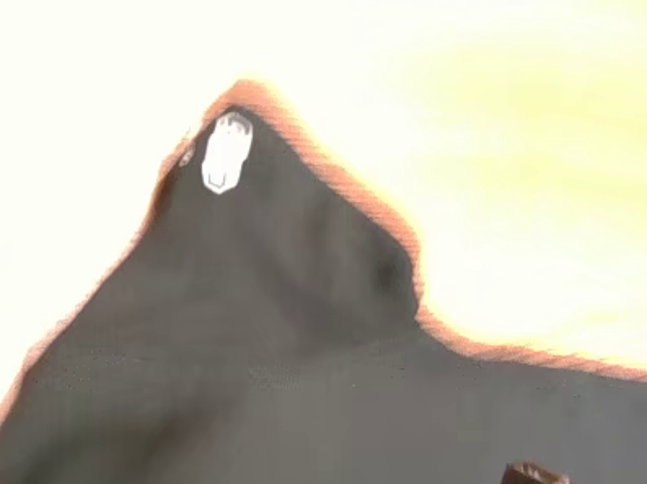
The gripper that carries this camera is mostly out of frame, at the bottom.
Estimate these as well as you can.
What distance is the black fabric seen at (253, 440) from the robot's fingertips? 15.7 cm
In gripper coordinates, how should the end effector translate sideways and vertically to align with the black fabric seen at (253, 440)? right by 0.2 cm, then down by 9.9 cm
